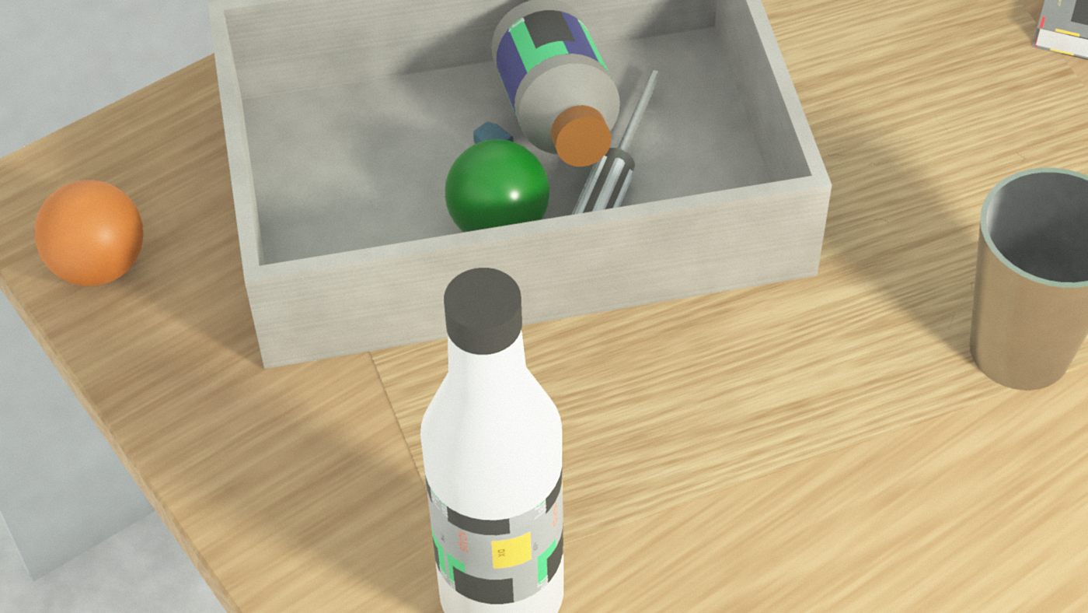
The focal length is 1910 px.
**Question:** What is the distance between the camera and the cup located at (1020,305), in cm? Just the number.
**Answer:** 92.5

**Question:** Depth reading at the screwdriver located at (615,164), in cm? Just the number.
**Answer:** 105.2

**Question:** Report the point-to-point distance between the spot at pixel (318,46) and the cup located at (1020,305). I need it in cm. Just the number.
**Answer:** 42.4

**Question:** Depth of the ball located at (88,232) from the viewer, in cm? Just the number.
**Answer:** 99.7

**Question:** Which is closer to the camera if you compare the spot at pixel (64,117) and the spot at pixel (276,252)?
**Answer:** spot at pixel (276,252)

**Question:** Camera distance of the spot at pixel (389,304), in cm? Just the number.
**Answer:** 98.1

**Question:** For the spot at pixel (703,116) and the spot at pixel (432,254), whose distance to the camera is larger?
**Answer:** spot at pixel (703,116)

